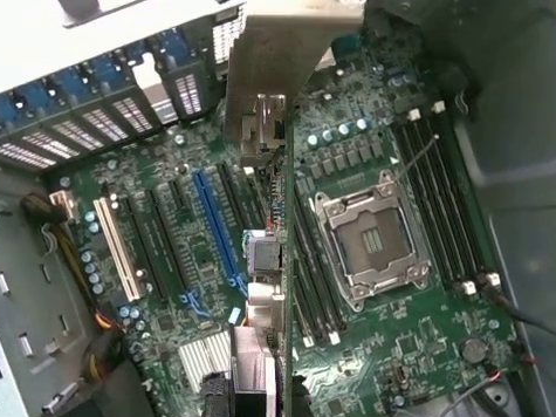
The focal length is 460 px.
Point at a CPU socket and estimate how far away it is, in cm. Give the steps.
Location: (377, 255)
Edge pixels: (356, 192), (389, 290)
Span in pixels = √((389 - 356)² + (290 - 192)²) = 103 px
Actual span ≈ 8.4 cm
Distance = focal length × actual span / span in pixels = 460 × 8.4 / 103 = 37.5 cm
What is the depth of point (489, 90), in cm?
31.8
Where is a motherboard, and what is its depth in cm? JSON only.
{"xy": [398, 332], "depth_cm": 38.0}
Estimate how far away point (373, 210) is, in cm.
37.1
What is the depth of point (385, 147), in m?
0.373
